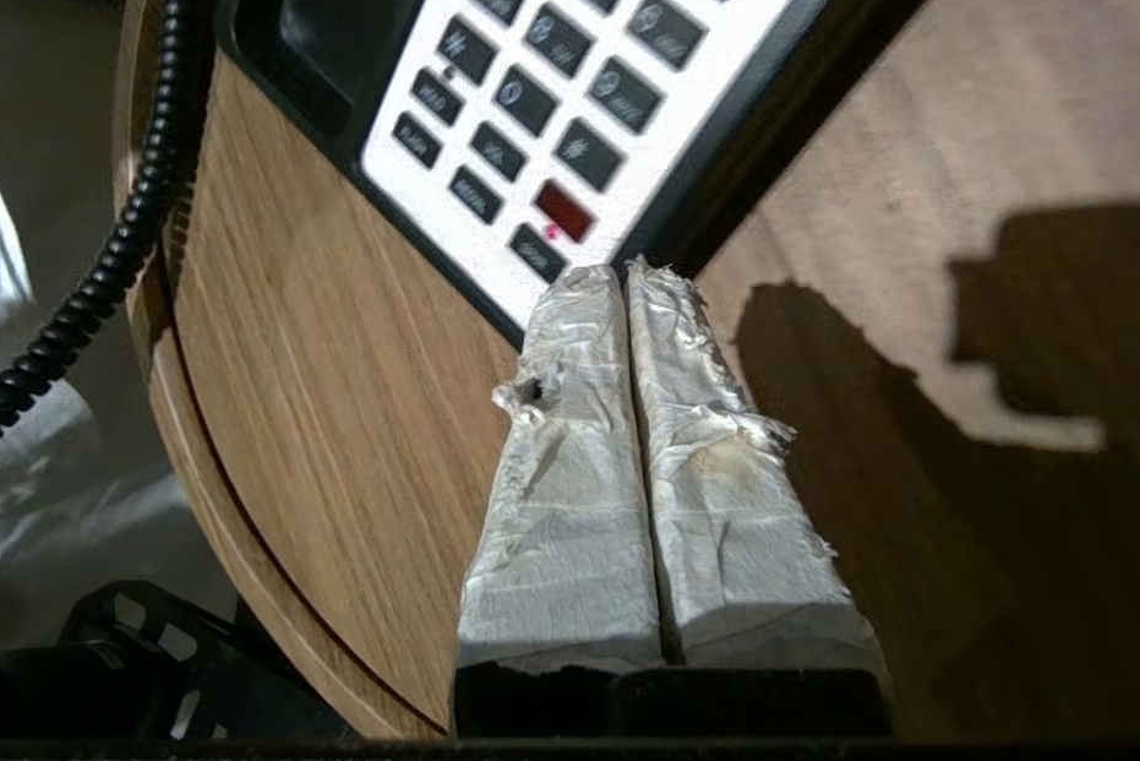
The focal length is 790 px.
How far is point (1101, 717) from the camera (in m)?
0.166
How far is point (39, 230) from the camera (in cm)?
46.1
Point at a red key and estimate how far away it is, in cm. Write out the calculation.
Location: (552, 202)
Opposite edges: (540, 189), (585, 231)
Size in pixels = √((585 − 540)² + (231 − 189)²) = 62 px
True size ≈ 1.4 cm
Distance from the camera = focal length × true size ÷ size in pixels = 790 × 1.4 ÷ 62 = 17.8 cm
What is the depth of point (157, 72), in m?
0.287
